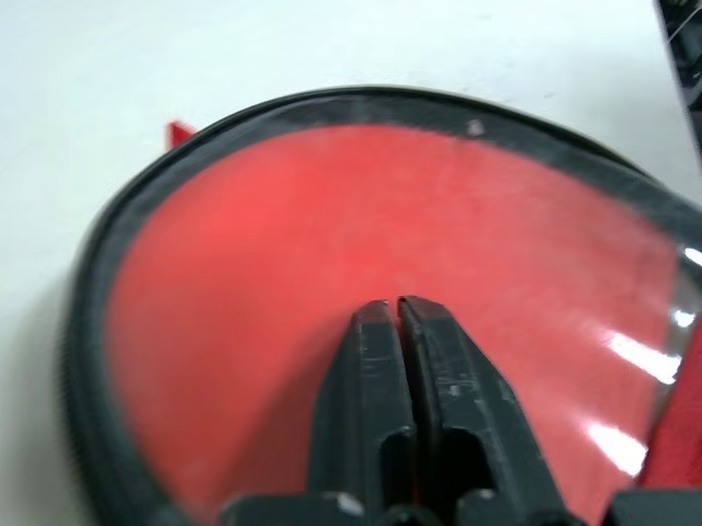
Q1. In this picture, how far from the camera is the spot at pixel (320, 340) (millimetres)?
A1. It's 102 millimetres away.

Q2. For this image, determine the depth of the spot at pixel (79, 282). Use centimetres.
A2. Depth: 9.9 centimetres.

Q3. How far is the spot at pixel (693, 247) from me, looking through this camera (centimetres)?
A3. Estimated at 13.3 centimetres.

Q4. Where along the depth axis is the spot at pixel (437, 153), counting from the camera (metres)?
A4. That's 0.153 metres.

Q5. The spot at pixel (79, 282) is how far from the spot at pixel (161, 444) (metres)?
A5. My estimate is 0.043 metres.

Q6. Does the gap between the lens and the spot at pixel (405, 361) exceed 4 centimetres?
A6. Yes.

